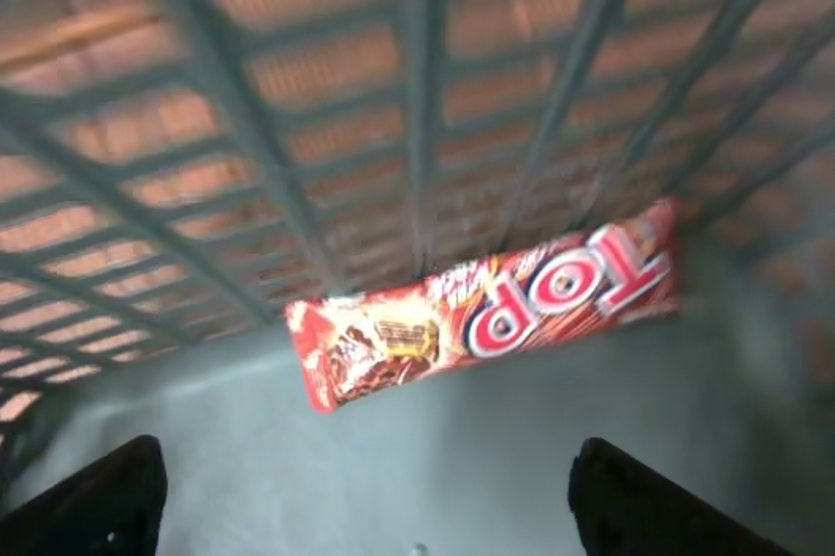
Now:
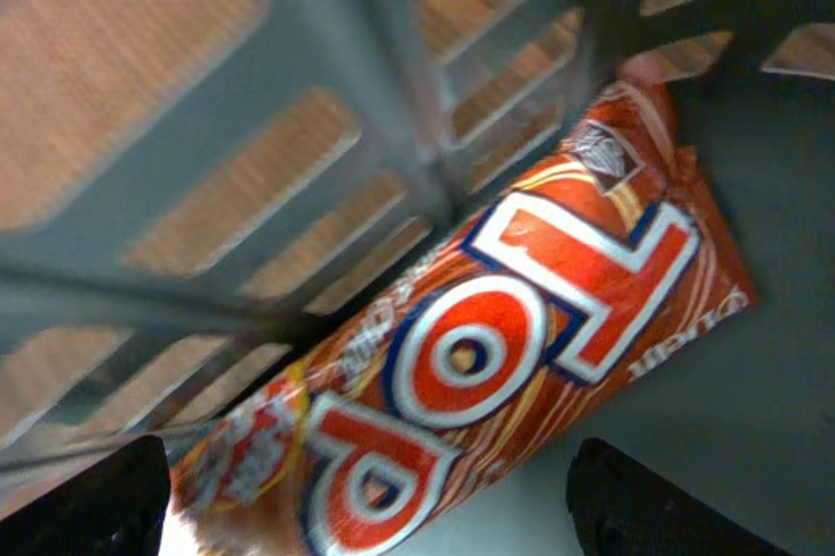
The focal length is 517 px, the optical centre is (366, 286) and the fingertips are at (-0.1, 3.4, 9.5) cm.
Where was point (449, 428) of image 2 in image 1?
[541, 310]
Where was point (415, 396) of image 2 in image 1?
[537, 291]
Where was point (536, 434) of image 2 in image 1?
[572, 330]
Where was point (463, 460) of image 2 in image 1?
[540, 328]
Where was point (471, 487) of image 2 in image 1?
[537, 342]
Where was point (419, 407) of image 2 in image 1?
[533, 297]
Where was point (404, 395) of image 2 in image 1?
[533, 289]
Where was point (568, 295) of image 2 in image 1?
[610, 274]
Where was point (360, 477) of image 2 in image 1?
[498, 317]
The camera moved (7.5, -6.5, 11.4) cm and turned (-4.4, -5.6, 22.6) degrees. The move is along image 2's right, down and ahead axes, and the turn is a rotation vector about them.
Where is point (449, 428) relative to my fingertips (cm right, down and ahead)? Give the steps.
Match in image 1: (541, 310)
Lens distortion: small
Corrected for the turn = (541, 310) rotated by (4.4, 5.6, -22.6) degrees = (587, 189)
Disparity in y = 189 - 428 = -239 px
Pixels from centre = 189 - 286 = -97 px
Depth = (focal length × move down - pixels from centre × move ahead) / disparity = (517 × (-6.5) - (-97) × 11.4) / (-239) = (-3360.5 - (-1105.8)) / (-239) = -2254.7 / (-239) = 9.4 cm
Right of the camera = (x - centre x) × depth / focal length = (449 - 366) × 9.4 / 517 = 1.5 cm
Down from the camera = (y - centre y) × depth / focal length = (428 - 286) × 9.4 / 517 = 2.6 cm
Offset = (right, down, depth) - fingertips = (1.5, 2.6, 9.4) - (-0.1, 3.4, 9.5) = (1.6, -0.8, -0.1) cm
Is that point where the fingertips would close? yes
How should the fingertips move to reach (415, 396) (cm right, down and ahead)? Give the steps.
Match in image 1: (537, 291)
Lens distortion: small
Corrected for the turn = (537, 291) rotated by (4.4, 5.6, -22.6) degrees = (575, 172)
Disparity in y = 172 - 396 = -224 px
Pixels from centre = 172 - 286 = -114 px
Depth = (focal length × move down - pixels from centre × move ahead) / disparity = (517 × (-6.5) - (-114) × 11.4) / (-224) = (-3360.5 - (-1299.6)) / (-224) = -2060.9 / (-224) = 9.2 cm
Right of the camera = (x - centre x) × depth / focal length = (415 - 366) × 9.2 / 517 = 0.9 cm
Down from the camera = (y - centre y) × depth / focal length = (396 - 286) × 9.2 / 517 = 2.0 cm
Offset = (right, down, depth) - fingertips = (0.9, 2.0, 9.2) - (-0.1, 3.4, 9.5) = (1.0, -1.4, -0.3) cm
Is that point where the fingertips would close? maybe
